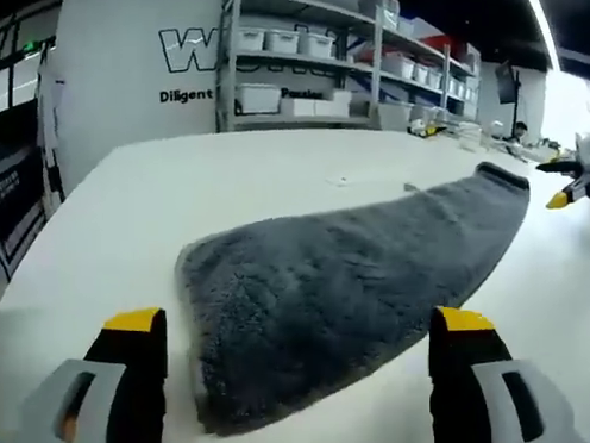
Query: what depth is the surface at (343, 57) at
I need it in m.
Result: The depth is 2.606 metres.
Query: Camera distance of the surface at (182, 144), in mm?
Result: Roughly 662 millimetres from the viewpoint.
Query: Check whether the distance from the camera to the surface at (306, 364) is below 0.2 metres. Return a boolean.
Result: true
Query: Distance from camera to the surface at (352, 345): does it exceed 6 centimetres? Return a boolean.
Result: true
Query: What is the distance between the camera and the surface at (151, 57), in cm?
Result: About 171.1 centimetres.
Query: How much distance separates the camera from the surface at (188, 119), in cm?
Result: About 218.4 centimetres.
